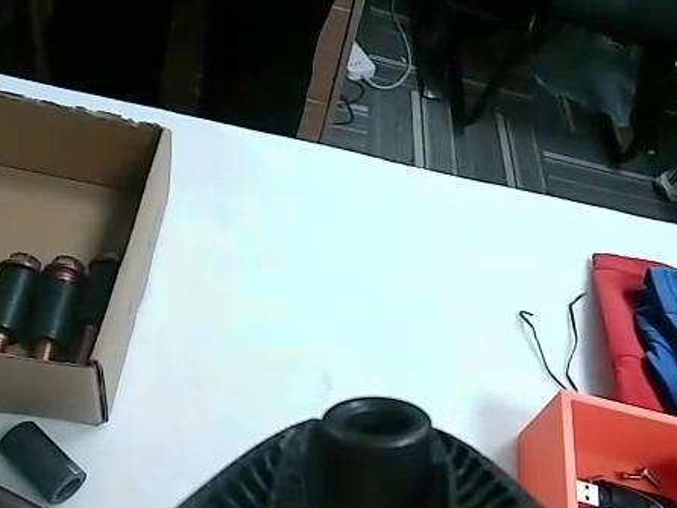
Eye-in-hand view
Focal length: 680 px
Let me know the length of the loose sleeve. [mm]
about 37 mm
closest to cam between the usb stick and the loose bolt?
the loose bolt
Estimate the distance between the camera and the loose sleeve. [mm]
about 283 mm
